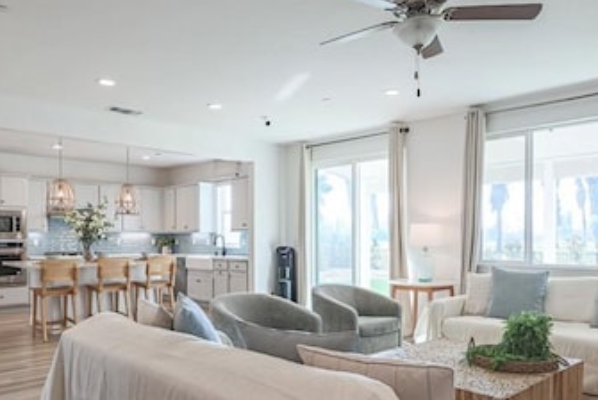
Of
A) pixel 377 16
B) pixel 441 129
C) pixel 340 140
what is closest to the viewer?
pixel 377 16

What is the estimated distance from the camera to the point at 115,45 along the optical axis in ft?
12.5

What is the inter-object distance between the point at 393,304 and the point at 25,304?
633 centimetres

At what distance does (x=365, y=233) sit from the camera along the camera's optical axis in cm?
692

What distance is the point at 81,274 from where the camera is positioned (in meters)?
6.21

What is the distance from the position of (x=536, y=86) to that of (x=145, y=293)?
5523mm

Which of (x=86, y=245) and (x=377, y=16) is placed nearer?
(x=377, y=16)

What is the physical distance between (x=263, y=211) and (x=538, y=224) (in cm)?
382

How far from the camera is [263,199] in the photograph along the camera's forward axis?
7462mm

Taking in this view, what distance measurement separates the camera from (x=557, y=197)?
5.02m

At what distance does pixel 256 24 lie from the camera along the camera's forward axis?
11.2 ft

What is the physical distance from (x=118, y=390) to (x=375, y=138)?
535cm

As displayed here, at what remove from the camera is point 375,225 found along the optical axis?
6.82 meters

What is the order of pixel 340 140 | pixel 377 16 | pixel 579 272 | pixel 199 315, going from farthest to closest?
1. pixel 340 140
2. pixel 579 272
3. pixel 377 16
4. pixel 199 315

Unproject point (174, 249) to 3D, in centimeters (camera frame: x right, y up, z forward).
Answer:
(-246, -101, 986)

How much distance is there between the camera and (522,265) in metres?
5.15

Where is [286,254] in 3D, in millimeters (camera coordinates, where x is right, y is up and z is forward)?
(-182, -836, 7391)

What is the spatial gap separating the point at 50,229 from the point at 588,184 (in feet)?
26.3

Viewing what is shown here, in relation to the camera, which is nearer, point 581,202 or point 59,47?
point 59,47

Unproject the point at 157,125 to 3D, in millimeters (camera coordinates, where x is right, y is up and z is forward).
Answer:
(-1721, 875, 6272)

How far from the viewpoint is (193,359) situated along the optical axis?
1.69 metres

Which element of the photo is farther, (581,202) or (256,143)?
(256,143)

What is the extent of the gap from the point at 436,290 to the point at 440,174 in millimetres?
1412
